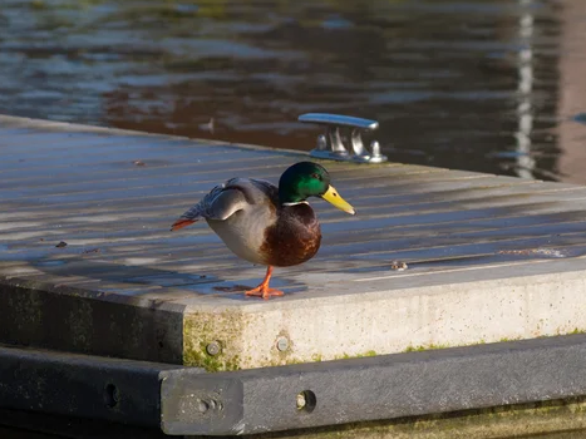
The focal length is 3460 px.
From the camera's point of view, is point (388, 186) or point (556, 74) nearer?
point (388, 186)

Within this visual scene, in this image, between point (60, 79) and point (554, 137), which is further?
point (60, 79)

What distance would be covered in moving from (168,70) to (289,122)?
25.2 feet

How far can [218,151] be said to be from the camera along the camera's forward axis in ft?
64.6

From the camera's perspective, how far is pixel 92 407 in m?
12.3

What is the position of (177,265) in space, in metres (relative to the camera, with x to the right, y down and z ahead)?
(-0.45, 0.18, 13.59)

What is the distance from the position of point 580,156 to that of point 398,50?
14.8m

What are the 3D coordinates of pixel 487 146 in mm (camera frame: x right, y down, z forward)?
(1571, -593, 27921)

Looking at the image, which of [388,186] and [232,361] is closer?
[232,361]

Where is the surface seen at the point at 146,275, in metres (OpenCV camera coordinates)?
(-0.56, 0.21, 13.16)

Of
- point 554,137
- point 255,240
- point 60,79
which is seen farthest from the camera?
point 60,79

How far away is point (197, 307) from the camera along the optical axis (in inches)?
468

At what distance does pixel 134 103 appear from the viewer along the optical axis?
3209 centimetres

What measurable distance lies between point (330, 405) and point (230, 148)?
7.86m

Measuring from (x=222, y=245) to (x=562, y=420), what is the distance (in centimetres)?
190

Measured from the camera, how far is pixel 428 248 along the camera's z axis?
46.6 ft

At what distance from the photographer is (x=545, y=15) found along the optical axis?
167 feet

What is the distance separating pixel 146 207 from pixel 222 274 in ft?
10.4

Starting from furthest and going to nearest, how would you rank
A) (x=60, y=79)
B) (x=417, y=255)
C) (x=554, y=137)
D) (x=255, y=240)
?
1. (x=60, y=79)
2. (x=554, y=137)
3. (x=417, y=255)
4. (x=255, y=240)

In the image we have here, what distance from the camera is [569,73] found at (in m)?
37.4

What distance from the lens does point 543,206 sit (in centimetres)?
1623

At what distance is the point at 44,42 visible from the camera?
43.3 m

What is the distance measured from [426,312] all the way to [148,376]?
1230mm
